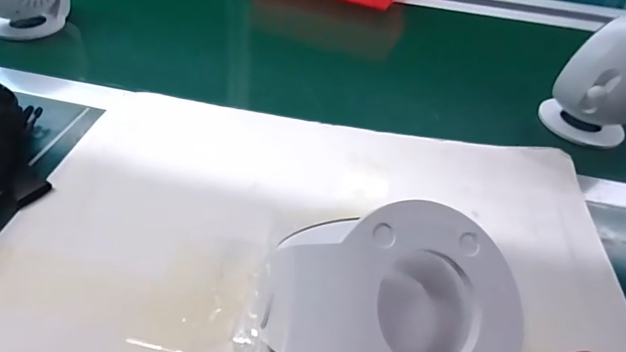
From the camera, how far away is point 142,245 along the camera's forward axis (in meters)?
0.35

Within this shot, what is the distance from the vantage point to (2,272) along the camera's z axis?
0.31 meters

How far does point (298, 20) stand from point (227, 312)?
2.063 feet

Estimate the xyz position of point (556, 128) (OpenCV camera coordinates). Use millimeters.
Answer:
(289, -58, 502)

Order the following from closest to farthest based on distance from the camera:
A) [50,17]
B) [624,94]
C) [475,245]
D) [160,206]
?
[475,245]
[160,206]
[624,94]
[50,17]

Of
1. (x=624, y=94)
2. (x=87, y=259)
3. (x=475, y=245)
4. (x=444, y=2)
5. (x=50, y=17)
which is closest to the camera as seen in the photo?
(x=475, y=245)

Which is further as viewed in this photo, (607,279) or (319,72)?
(319,72)

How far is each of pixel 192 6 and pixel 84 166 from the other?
20.37 inches

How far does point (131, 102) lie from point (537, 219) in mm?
434

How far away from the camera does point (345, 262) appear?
181mm

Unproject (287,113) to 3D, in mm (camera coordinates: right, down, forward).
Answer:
(-56, -134, 879)

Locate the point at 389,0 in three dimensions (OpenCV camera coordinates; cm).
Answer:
(13.2, -30.2, 70.1)

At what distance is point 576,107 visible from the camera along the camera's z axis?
0.46 metres

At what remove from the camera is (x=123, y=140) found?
0.42m

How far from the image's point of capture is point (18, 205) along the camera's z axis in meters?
0.35

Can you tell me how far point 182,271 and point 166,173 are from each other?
0.11 m

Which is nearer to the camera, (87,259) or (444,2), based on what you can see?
(87,259)

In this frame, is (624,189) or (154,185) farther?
(624,189)

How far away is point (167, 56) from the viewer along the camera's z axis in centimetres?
80.7

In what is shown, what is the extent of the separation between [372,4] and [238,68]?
33.3 cm

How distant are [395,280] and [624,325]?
244mm

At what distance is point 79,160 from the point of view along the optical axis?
39.6 cm

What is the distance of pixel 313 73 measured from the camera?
2.736 feet
